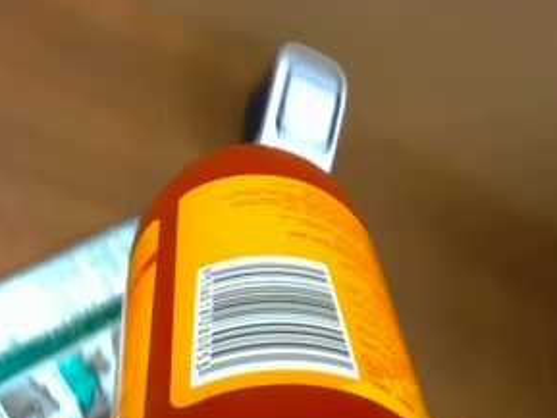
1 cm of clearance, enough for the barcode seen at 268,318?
no
